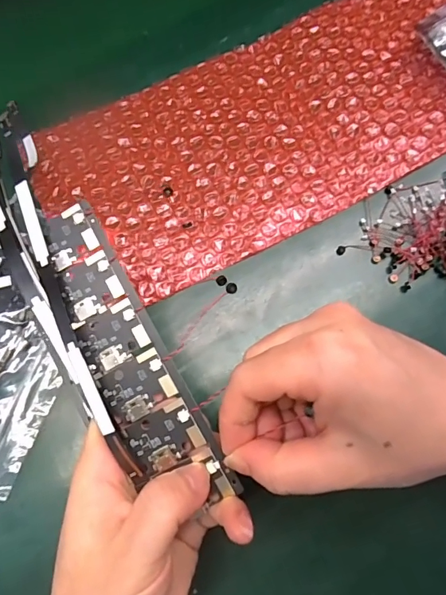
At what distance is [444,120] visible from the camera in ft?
0.870

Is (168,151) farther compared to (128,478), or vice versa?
(168,151)

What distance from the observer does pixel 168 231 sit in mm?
249

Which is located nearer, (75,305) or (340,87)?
(75,305)

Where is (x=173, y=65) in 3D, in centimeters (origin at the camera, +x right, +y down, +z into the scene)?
(-3.5, -16.2, 28.6)

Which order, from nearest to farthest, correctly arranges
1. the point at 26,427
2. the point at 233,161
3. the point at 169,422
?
the point at 169,422 < the point at 26,427 < the point at 233,161

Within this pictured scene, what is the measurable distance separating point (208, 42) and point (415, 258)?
0.679ft

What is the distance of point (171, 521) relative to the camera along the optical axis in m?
0.139

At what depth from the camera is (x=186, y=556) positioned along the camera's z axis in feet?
0.551

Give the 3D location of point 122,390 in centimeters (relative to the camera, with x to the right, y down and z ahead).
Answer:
(-4.0, 3.7, 16.4)

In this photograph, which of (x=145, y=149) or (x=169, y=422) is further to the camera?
(x=145, y=149)

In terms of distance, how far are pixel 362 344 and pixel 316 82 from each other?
0.218 m

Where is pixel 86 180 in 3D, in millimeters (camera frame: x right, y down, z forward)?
(-86, -73, 257)

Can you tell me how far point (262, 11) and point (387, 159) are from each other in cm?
14.8

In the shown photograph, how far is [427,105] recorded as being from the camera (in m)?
0.267

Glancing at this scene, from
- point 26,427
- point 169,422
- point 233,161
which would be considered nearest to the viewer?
point 169,422

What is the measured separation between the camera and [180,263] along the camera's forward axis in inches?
9.66

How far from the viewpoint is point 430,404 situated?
12.3 centimetres

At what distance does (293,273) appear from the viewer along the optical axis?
0.245 metres

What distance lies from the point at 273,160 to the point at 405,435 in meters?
0.189

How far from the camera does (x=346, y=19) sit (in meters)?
0.288

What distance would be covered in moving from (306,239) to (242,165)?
0.063 meters
